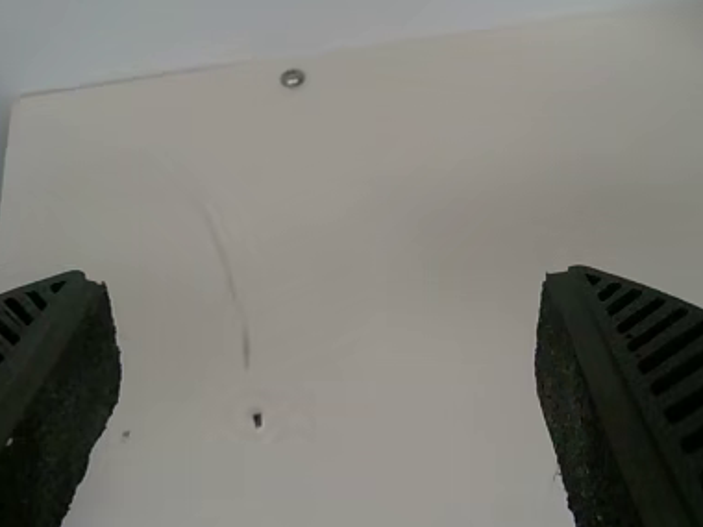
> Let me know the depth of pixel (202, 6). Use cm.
40.1
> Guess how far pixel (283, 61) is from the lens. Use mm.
440
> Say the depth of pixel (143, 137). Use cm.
41.7
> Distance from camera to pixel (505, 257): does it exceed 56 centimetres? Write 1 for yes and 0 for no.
0
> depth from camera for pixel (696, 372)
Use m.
0.089
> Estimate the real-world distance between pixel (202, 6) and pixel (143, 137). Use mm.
82
